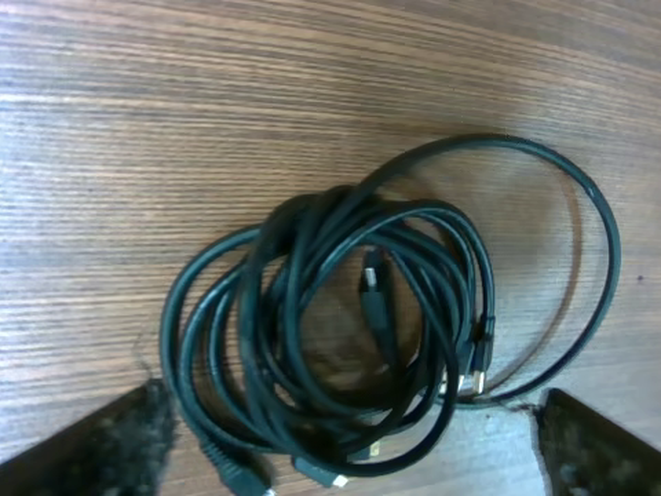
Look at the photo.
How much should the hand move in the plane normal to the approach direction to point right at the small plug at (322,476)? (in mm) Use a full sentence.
The alignment correction needed for the small plug at (322,476) in the gripper frame is 16 millimetres to the left and 98 millimetres down.
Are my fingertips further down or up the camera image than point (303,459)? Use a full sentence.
The fingertips are further up in the camera image.
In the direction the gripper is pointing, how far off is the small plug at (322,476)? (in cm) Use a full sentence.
Ignoring sideways offset, the small plug at (322,476) is ahead of the fingertips along the gripper's axis by 5.7 centimetres.
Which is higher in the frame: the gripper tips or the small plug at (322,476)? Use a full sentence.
In the frame, the gripper tips appear higher than the small plug at (322,476).
